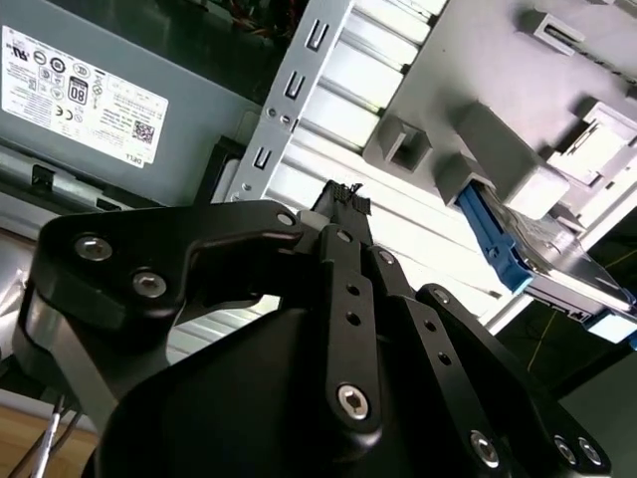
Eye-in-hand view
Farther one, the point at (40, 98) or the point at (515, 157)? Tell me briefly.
The point at (515, 157) is the more distant one.
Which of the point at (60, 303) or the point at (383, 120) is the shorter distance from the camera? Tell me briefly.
The point at (60, 303), I think.
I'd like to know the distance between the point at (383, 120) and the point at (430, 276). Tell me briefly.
Roughly 0.187 m.
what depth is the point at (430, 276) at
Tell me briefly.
Close to 0.440 m.
